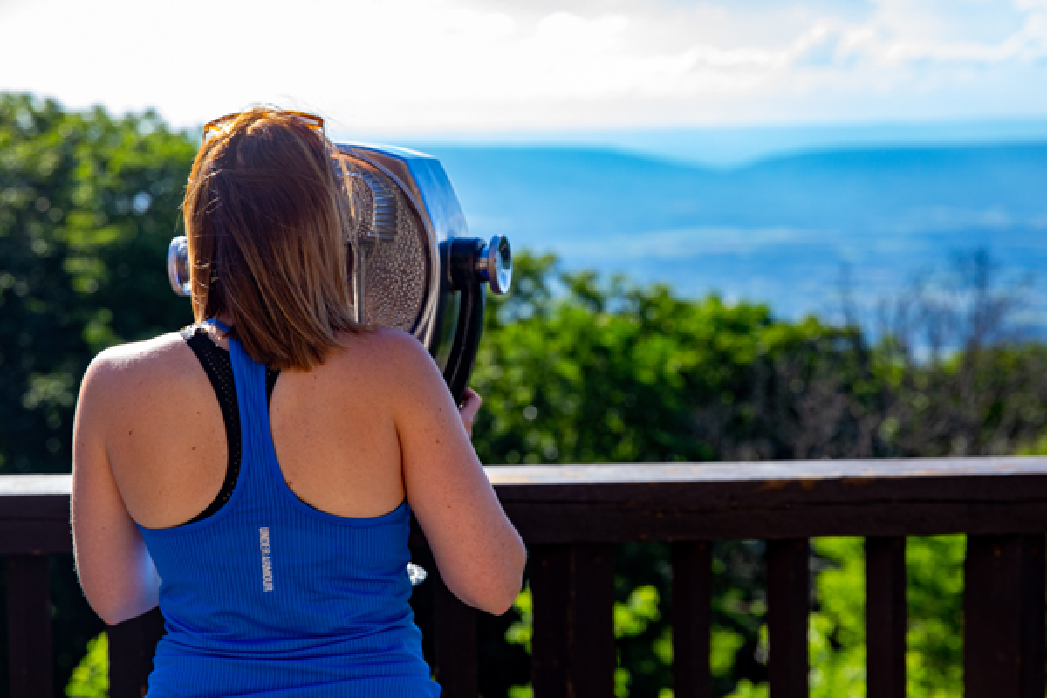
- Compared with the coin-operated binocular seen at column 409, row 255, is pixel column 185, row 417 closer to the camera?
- yes
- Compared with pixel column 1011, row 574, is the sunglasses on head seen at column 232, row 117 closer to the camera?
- yes
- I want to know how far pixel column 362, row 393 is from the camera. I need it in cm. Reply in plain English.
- The z-distance from the camera to pixel column 362, row 393 is 164 centimetres.
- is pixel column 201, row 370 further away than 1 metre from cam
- yes
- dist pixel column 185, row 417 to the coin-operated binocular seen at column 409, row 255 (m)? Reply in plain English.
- distance from pixel column 185, row 417 to the coin-operated binocular seen at column 409, row 255 is roughly 0.39 metres
